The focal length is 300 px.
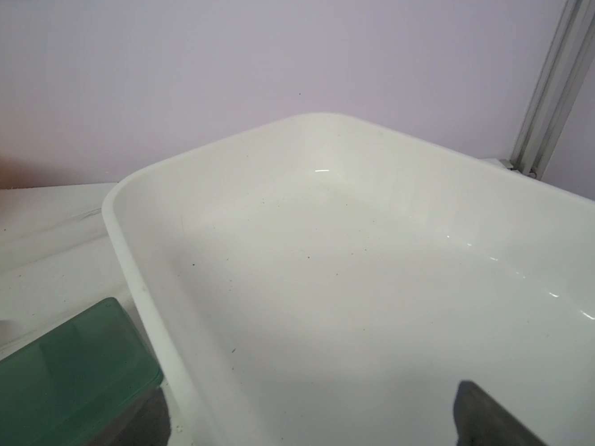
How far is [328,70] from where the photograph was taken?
1.206 ft

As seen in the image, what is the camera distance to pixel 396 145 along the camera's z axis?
0.266 m

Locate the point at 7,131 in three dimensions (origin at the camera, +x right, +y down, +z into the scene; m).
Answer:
(-0.376, -0.111, 0.405)

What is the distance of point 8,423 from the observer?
0.578ft

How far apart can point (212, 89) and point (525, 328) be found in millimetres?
383

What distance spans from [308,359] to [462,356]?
94 millimetres

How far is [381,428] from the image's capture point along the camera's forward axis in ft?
0.518

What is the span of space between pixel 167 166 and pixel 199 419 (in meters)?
0.229

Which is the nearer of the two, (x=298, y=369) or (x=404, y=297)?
(x=298, y=369)

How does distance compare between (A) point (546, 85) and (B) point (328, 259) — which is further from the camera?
(A) point (546, 85)

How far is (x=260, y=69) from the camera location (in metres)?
0.367

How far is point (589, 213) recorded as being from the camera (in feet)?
0.580

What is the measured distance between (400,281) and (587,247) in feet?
0.376

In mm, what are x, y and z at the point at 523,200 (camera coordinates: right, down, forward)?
(163, -15, 211)

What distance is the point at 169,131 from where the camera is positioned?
0.406m

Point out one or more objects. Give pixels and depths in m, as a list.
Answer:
- green case (23, 407): 0.182 m

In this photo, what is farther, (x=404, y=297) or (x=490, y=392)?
(x=404, y=297)

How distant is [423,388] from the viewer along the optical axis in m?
0.169
